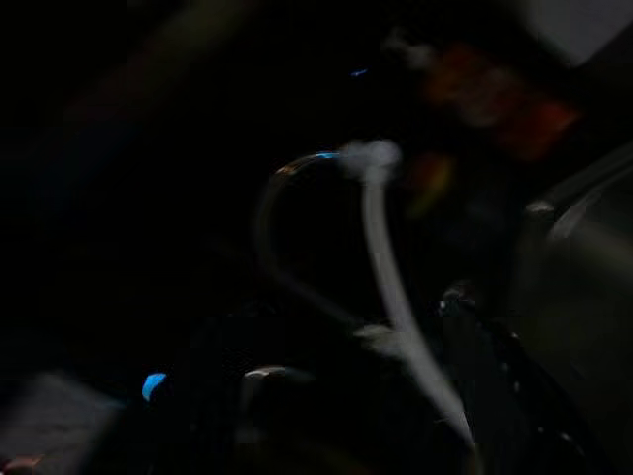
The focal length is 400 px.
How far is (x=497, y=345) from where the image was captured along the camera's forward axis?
8.0cm

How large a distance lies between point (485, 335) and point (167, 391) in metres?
0.06

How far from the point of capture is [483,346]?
0.08 m

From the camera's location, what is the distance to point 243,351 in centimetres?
8.9

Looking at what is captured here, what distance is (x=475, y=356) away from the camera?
8.6cm

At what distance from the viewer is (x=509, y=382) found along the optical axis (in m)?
0.07

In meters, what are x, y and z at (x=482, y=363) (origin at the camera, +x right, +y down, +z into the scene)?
(0.034, 0.027, 0.083)

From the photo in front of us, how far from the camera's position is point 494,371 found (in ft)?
0.26

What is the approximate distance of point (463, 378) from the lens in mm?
91

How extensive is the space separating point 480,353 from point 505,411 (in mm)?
15

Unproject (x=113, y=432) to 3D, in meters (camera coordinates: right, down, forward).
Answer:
(-0.033, 0.032, 0.064)

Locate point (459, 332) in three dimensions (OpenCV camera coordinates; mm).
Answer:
(34, 23, 96)

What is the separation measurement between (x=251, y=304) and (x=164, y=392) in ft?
0.14

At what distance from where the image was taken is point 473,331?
0.293 feet

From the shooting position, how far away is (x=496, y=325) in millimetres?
86
